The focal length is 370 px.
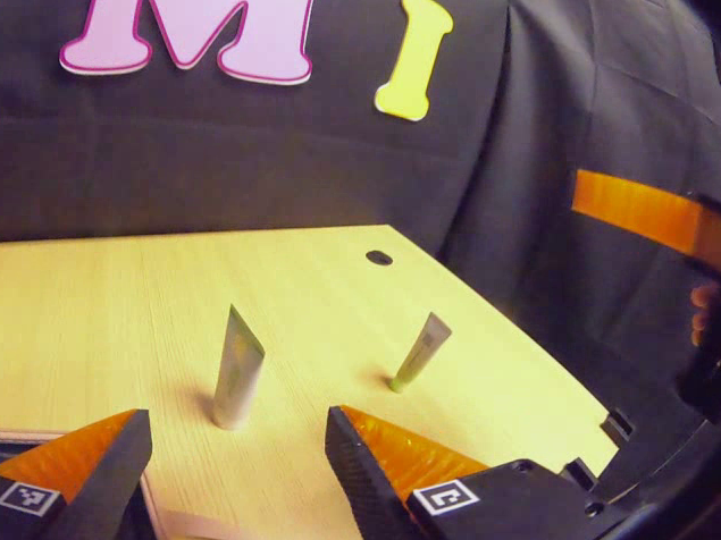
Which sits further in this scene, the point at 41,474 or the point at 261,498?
the point at 261,498

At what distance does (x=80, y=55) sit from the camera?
0.260 m

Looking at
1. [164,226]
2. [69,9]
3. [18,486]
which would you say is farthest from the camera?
[164,226]

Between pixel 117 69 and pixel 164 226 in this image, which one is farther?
pixel 164 226

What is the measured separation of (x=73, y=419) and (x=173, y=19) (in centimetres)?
53.3

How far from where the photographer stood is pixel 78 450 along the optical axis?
3.15 inches

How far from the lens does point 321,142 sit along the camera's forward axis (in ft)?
1.816

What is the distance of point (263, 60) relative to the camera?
40.2cm

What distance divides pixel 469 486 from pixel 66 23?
0.545 meters

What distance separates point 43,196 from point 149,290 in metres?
0.233

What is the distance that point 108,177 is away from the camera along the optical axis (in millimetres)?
403

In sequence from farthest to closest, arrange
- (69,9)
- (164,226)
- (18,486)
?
1. (164,226)
2. (69,9)
3. (18,486)

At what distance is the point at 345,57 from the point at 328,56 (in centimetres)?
3.0

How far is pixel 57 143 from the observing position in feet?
1.052

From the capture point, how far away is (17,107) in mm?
251

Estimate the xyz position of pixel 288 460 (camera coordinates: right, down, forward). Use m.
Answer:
(-0.053, 0.213, 0.309)

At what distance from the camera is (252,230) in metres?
0.626

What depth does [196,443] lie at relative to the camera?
0.938 ft

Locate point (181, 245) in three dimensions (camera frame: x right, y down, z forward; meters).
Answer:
(-0.292, -0.044, 0.540)

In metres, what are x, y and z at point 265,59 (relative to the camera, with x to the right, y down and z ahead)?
(-0.105, -0.322, 0.402)

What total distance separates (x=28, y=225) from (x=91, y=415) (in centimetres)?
36.8

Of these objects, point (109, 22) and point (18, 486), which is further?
point (109, 22)

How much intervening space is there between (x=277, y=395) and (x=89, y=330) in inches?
9.50
